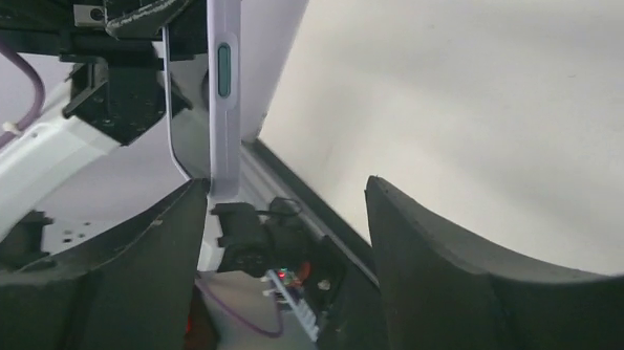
Robot, how far are your fingertips from the phone at <215, 155>, in cm? Number only.
2.8
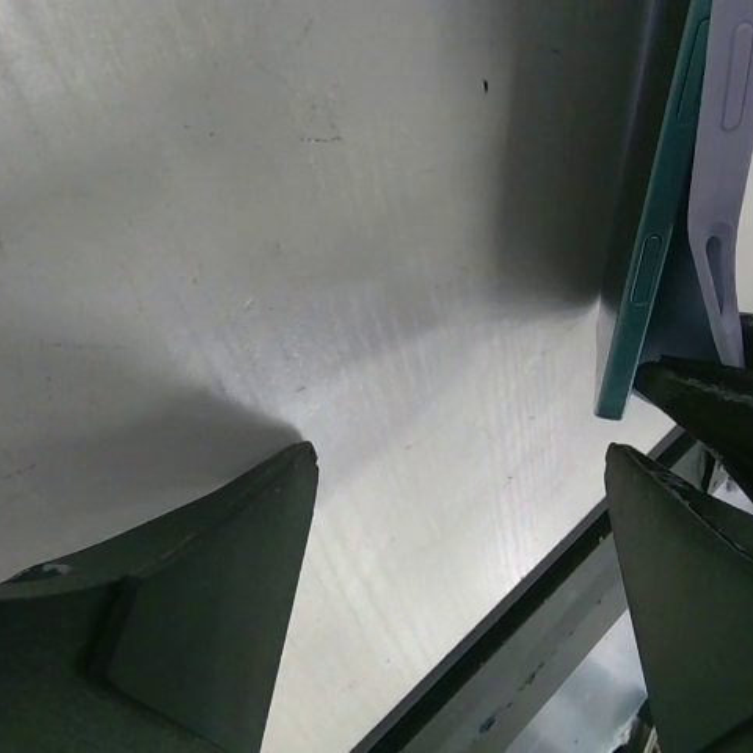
Robot, how far are your fingertips from the teal phone at <680, 40>, in cm? Number only.
9.9
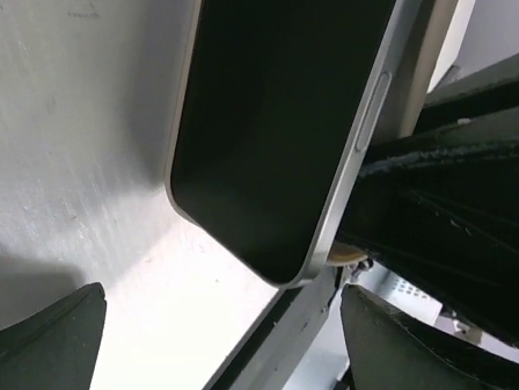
Robot, how far are your fingertips from the phone at <298, 42>, in cm? Number only.
8.1
